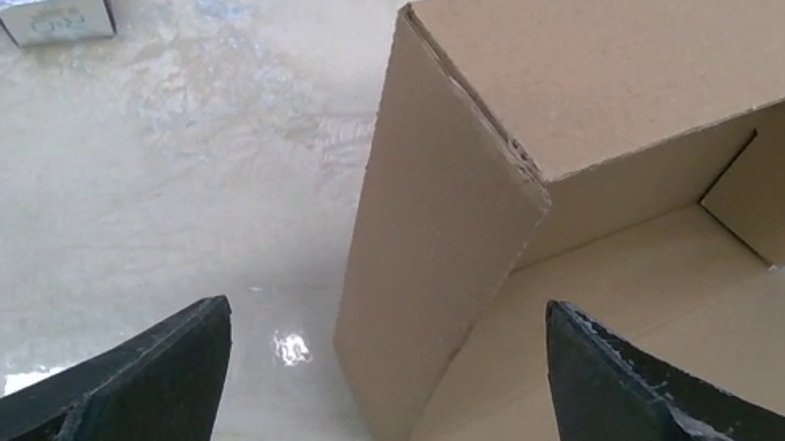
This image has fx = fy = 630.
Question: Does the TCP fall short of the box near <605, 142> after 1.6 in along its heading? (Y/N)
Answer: N.

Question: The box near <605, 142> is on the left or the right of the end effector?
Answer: right

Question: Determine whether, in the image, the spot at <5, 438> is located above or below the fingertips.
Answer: Below.

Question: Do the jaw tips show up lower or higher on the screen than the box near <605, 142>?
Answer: Lower.

